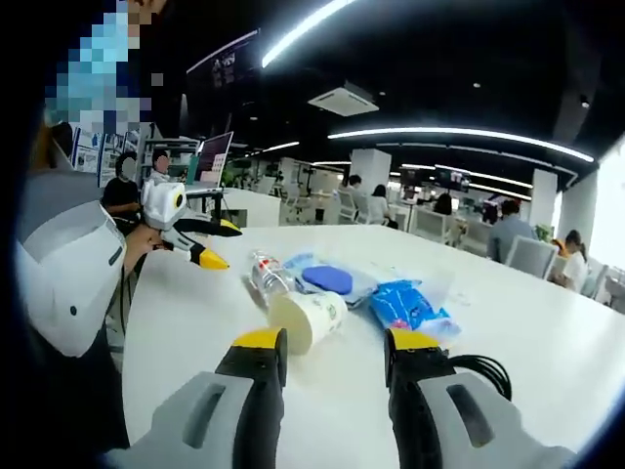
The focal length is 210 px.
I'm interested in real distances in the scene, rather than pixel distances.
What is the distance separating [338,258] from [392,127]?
460.8cm

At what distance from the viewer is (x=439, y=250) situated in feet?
2.718

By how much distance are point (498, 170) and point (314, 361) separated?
5.865m

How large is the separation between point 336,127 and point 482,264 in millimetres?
5188

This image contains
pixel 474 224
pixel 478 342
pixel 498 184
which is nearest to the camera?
pixel 478 342

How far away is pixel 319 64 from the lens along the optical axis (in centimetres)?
232.9

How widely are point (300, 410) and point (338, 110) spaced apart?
4.689 m

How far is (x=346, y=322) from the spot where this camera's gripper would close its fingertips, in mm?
183

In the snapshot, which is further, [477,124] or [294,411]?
[477,124]

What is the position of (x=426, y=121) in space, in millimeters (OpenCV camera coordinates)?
(2006, -2487, 3607)

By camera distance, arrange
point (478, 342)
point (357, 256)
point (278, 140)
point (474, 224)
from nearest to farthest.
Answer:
point (478, 342)
point (357, 256)
point (474, 224)
point (278, 140)

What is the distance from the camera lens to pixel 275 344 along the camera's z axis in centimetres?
8.4

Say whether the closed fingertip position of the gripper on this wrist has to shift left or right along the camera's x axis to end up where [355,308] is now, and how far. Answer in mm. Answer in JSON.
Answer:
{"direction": "right", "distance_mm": 29}

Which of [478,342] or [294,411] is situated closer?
[294,411]

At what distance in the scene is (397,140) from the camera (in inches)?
189.34

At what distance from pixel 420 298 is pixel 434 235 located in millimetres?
2511

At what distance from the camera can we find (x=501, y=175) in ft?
12.401

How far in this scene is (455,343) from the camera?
0.817ft

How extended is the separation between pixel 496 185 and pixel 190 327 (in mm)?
6055

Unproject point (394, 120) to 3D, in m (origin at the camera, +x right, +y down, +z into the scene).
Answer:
(1.383, -2.636, 3.989)

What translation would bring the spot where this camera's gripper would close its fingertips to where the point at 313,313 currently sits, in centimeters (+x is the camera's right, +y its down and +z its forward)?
(-3.1, 2.3, 7.8)

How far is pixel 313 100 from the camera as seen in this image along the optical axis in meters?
3.387

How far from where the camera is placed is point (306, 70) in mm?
2527

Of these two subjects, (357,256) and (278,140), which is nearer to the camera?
(357,256)

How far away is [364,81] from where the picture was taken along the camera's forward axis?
2.680m

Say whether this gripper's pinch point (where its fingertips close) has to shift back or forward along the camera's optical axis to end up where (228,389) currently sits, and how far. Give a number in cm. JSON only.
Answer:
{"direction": "back", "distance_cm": 7.8}

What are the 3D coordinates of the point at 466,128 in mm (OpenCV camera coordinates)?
(2741, -2240, 3158)
